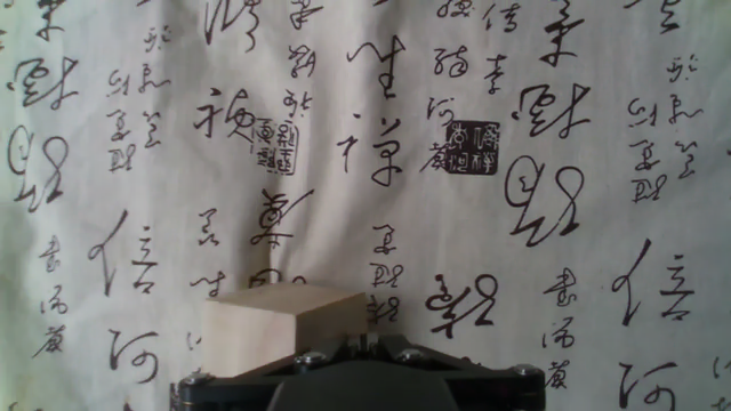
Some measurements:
sensor-to-surface at (175, 235) distance (mm): 312
the surface at (185, 201) range from camera (mm): 311
range to the surface at (610, 87) (mm): 300
distance from camera to the surface at (25, 202) (mm): 311
distance from camera to the surface at (687, 285) (mm): 297
